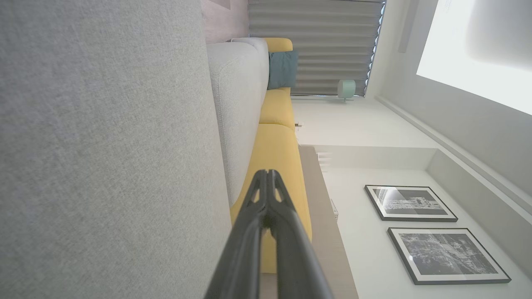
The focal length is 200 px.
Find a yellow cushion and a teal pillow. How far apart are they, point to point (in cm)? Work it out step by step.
Yellow cushion: at (276, 150), depth ≈ 133.9 cm
Teal pillow: at (283, 59), depth ≈ 256.1 cm
Offset in the image plane ≈ 121.4 cm
Depth offset = 256.1 - 133.9 = 122.2 cm
Straight-line distance = √(offset in the image plane² + depth offset²) = √(121.4² + 122.2²) = 172.3 cm
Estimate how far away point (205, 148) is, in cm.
33.7
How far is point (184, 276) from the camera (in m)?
0.267
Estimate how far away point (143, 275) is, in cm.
18.9
